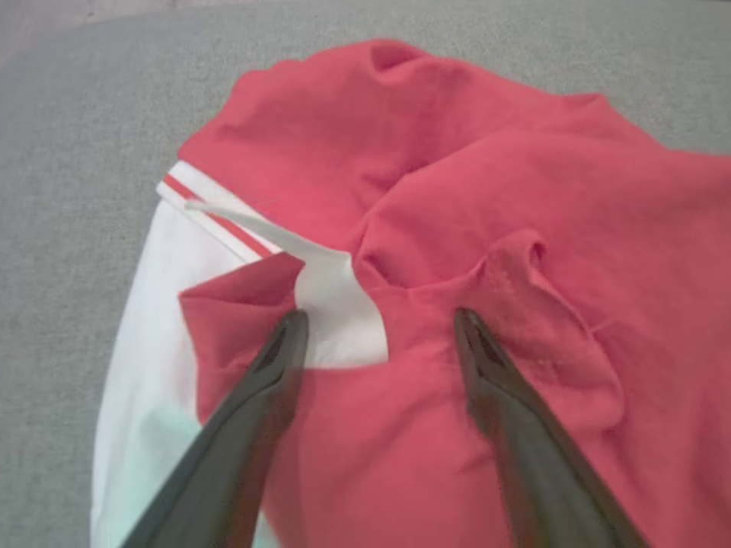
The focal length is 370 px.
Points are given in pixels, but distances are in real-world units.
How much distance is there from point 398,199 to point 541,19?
5.49 inches

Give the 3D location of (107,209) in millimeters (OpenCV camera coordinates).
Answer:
(-100, -25, 147)

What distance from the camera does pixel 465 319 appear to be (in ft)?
0.34

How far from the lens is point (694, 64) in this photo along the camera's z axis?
0.17 m

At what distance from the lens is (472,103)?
132mm

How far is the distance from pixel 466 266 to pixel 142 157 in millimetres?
137

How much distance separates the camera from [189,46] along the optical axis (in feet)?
0.58

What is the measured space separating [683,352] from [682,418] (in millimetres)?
18

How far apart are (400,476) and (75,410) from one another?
0.11m

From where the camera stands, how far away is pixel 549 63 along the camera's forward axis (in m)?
0.17

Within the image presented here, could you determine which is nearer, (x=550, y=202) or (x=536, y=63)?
(x=550, y=202)

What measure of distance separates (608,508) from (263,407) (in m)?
0.07

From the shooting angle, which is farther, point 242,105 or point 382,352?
point 242,105

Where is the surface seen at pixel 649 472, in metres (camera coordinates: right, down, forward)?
(0.075, 0.052, 0.091)

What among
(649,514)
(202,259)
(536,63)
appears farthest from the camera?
(536,63)

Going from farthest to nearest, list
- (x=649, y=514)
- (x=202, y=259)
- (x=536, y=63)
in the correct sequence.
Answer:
1. (x=536, y=63)
2. (x=202, y=259)
3. (x=649, y=514)

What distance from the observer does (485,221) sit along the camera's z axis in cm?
11.1

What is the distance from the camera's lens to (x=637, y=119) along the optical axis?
15.3 cm

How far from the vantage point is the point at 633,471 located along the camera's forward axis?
9.1cm

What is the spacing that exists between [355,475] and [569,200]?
0.10m

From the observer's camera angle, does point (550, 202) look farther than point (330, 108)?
No

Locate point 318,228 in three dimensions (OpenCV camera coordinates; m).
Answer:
(-0.015, -0.015, 0.124)

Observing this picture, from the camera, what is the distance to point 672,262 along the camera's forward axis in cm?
10.1
